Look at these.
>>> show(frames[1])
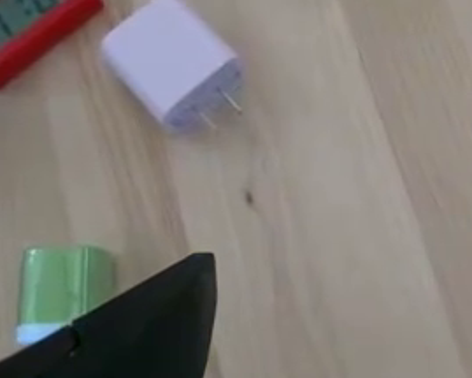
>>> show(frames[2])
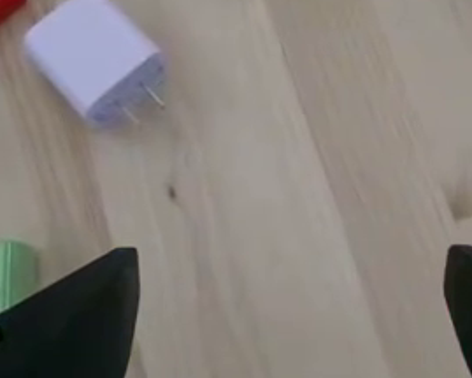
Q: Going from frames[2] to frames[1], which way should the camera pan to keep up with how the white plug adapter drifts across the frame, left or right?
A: right
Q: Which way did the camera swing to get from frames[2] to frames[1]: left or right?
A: left
